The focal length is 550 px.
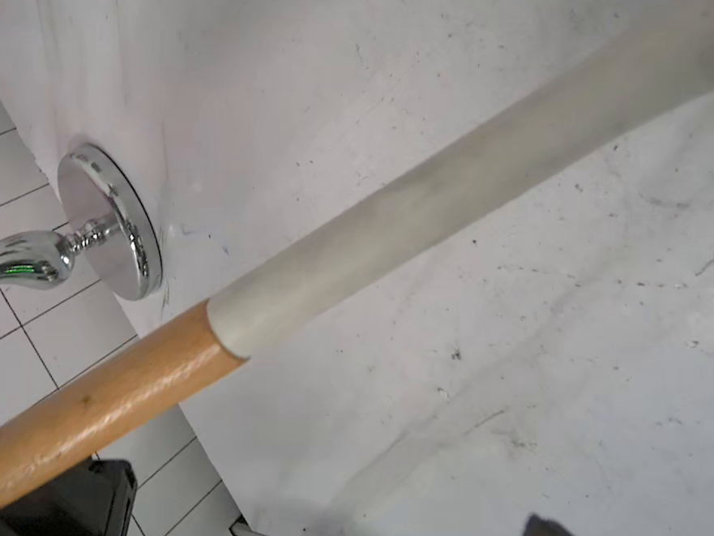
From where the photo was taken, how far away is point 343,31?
0.23m

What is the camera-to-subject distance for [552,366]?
252 millimetres

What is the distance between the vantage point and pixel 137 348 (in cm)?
13.0

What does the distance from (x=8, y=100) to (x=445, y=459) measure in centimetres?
57.7

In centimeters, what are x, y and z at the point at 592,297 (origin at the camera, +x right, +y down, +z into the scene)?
(8.5, 0.9, 22.5)

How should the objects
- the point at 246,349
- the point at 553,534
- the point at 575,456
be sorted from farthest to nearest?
the point at 575,456 → the point at 246,349 → the point at 553,534

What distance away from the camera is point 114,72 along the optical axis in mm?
377

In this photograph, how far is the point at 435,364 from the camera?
0.30 m

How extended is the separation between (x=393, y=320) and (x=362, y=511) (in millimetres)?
191

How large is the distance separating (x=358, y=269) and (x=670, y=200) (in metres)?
0.12

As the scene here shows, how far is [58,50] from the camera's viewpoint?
42.2 centimetres

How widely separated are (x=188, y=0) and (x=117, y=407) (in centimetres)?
23.8

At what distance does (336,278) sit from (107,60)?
1.153 feet

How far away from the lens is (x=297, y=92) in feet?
0.89

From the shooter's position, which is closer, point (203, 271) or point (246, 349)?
point (246, 349)

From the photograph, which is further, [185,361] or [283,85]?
[283,85]

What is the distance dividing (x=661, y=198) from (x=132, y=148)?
1.185 ft

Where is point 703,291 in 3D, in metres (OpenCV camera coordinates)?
(0.108, 0.006, 0.200)

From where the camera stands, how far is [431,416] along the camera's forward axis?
0.32 m

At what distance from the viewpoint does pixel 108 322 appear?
647 mm

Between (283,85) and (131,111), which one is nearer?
(283,85)

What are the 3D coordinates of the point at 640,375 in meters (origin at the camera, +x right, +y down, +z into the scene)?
(0.102, 0.036, 0.229)

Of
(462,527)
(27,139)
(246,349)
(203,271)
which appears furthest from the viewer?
(27,139)
